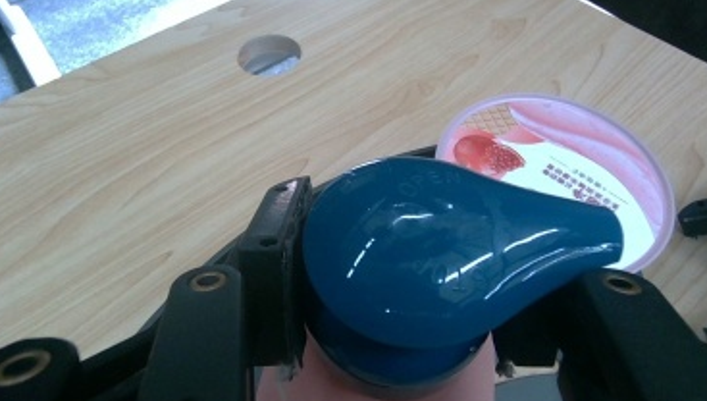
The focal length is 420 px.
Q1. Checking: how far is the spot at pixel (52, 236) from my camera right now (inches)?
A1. That's 9.5 in.

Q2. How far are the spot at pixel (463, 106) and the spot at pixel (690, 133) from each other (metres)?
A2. Looks like 0.154 m.

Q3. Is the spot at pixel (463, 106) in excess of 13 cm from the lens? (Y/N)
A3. Y

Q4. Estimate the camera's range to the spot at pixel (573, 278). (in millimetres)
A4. Roughly 74 mm from the viewpoint.

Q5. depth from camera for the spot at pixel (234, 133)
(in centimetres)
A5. Roughly 28.2 cm from the viewpoint.

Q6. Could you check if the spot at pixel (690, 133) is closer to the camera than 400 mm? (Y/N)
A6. Y

